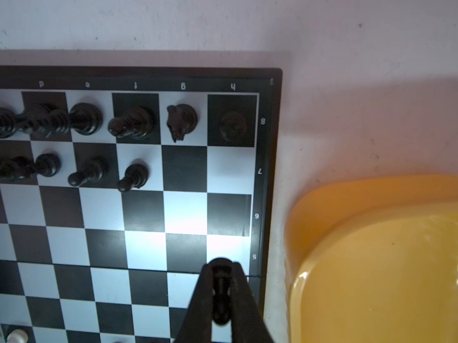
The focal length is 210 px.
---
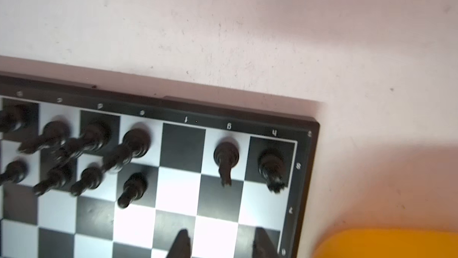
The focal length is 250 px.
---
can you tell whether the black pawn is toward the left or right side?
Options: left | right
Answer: left
